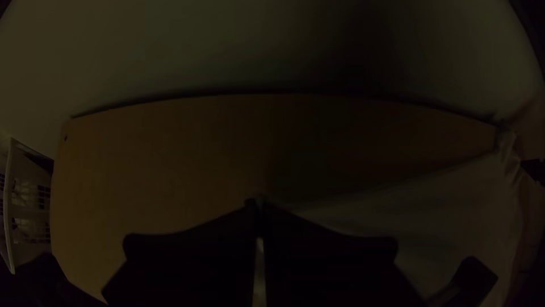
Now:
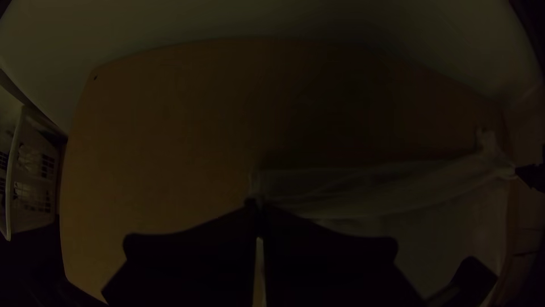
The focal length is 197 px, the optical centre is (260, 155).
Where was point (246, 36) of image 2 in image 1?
[252, 86]
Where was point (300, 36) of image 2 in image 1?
[330, 83]
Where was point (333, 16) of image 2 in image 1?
[381, 57]
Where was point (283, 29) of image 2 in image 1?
[307, 74]
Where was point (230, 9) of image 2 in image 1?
[225, 47]
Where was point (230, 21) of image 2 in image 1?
[226, 63]
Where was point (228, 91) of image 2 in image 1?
[227, 199]
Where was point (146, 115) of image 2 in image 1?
[123, 218]
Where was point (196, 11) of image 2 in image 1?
[170, 51]
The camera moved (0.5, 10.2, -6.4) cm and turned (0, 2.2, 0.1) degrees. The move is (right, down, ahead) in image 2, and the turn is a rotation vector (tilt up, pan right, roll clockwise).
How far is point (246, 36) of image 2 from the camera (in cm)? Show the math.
Match in image 1: (252, 86)
Lens distortion: too large to triangulate
Depth by eye ≈ 23.8 cm
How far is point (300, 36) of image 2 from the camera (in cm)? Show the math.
Match in image 1: (330, 83)
Lens distortion: too large to triangulate
Depth by eye ≈ 24.5 cm
